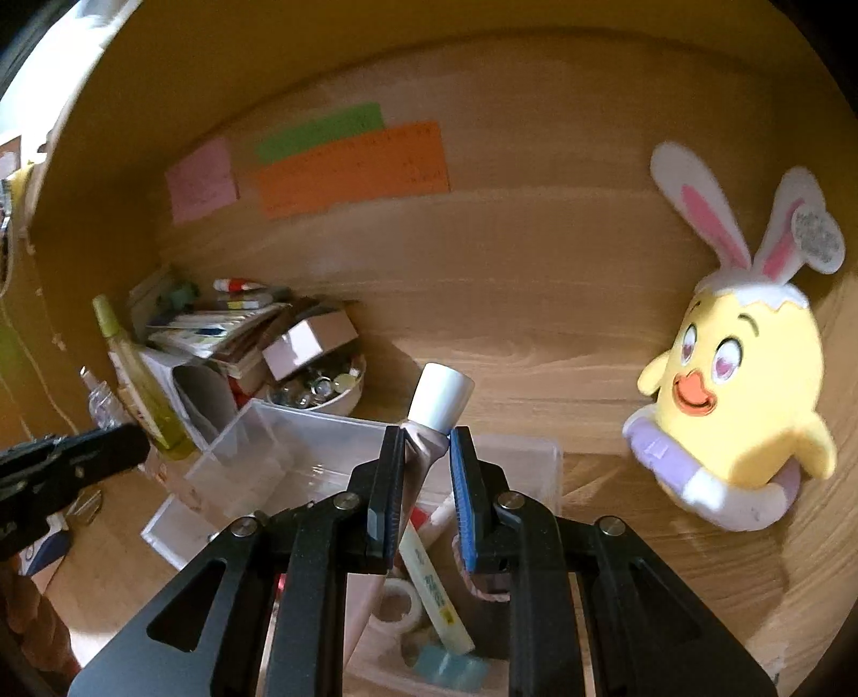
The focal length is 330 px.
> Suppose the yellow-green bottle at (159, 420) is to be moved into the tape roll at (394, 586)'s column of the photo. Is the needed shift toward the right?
yes
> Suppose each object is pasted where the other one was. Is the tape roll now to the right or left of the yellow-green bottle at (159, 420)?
left
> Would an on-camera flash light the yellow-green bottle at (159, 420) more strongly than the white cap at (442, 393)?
no
